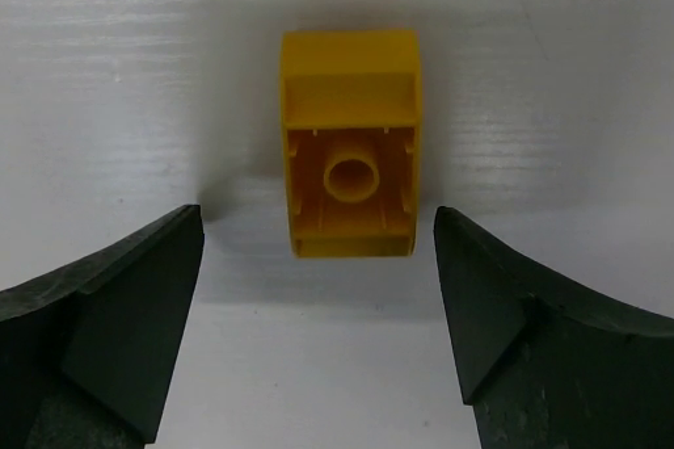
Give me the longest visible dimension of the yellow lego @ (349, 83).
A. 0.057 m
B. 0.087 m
A.
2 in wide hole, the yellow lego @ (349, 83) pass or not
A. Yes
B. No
A.
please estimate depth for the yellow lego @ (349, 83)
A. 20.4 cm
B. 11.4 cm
B.
